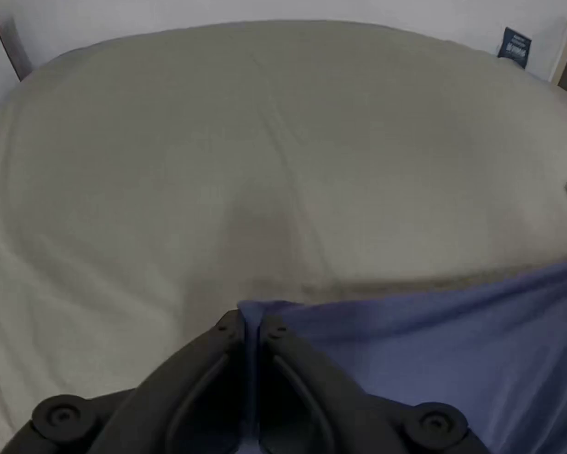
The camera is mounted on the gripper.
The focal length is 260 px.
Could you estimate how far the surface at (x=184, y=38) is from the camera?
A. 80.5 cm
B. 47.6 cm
B.
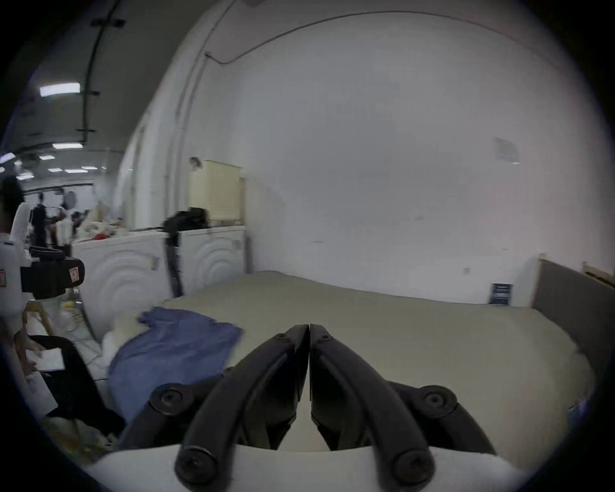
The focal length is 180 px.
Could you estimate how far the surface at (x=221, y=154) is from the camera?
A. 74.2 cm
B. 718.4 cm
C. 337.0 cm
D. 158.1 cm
D.
